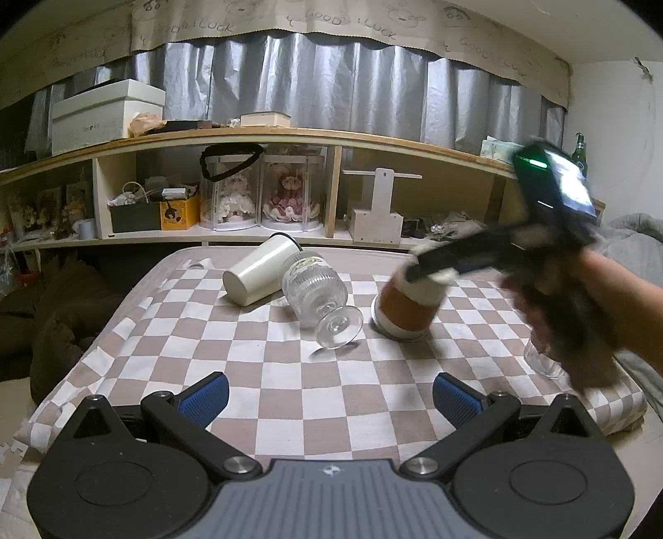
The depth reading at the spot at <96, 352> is 33 cm.
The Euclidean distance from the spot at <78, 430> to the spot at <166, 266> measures 67 cm.
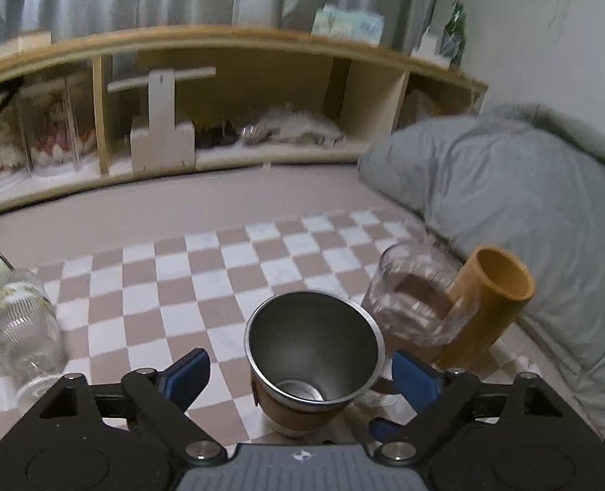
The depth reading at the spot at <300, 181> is 70 cm.
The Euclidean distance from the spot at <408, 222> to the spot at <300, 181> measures 24 cm.
